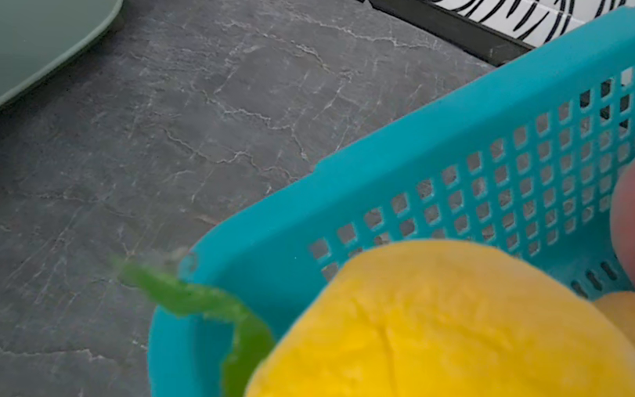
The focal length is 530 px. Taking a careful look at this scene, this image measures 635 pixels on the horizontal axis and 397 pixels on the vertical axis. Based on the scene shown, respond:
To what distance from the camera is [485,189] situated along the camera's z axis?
20.5cm

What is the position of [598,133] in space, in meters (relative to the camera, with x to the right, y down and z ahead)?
(0.121, -0.025, 0.206)

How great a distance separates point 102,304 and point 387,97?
0.184 meters

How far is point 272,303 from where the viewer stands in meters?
0.199

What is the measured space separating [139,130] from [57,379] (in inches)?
5.38

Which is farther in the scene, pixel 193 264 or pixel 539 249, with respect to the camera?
pixel 539 249

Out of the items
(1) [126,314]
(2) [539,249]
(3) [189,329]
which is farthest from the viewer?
(1) [126,314]

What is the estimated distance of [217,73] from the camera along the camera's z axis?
37.5cm

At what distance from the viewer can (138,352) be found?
29.6cm

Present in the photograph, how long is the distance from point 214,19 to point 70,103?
0.106 metres

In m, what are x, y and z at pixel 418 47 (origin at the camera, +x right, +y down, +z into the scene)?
(0.068, -0.095, 0.341)

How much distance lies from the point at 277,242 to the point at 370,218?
0.105 meters

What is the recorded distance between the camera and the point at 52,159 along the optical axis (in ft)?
1.225

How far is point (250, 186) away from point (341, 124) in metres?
0.063

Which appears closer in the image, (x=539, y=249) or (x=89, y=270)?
(x=539, y=249)

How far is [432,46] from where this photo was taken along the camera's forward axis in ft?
1.109

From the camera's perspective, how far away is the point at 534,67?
181mm

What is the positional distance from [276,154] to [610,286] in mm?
199

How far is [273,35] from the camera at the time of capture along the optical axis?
0.380 metres

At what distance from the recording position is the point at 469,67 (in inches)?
12.71

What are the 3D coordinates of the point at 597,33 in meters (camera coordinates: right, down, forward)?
(0.109, -0.060, 0.181)

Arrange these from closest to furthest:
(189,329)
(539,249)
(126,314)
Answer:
(189,329) < (539,249) < (126,314)
